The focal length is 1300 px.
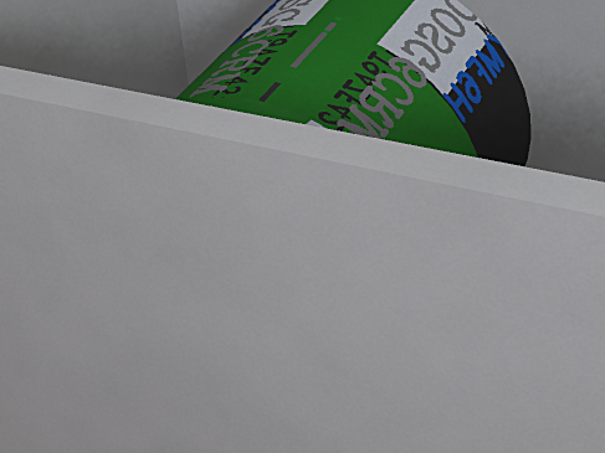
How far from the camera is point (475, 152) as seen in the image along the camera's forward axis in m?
0.33

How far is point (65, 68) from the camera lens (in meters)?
0.43

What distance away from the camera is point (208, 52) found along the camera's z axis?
0.49 metres

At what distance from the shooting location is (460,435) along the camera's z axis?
26.5cm

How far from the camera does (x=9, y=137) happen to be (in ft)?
0.90

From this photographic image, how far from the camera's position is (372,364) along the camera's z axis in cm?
26.5

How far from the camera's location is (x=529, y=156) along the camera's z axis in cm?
45.4

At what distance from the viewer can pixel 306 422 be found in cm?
28.5

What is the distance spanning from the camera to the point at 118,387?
1.015 ft
